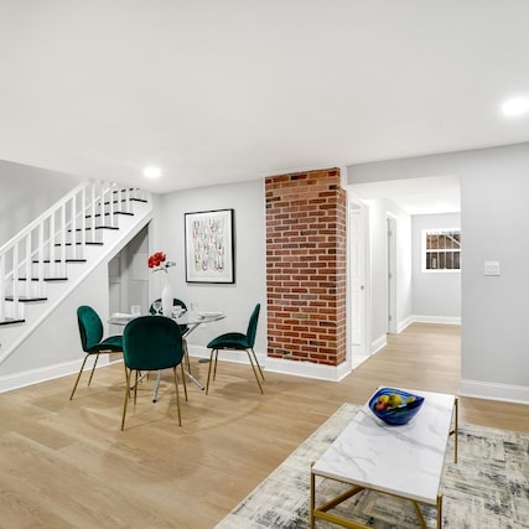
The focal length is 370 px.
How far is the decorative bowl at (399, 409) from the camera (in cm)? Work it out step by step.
Endpoints: (369, 399), (416, 414)
Actual span ~ 25.4 cm
Span in pixels = sqrt((416 - 369)**2 + (414 - 399)**2) = 49 px
Distance from the camera = focal length * actual span / span in pixels = 370 * 25.4 / 49 = 191.8 cm
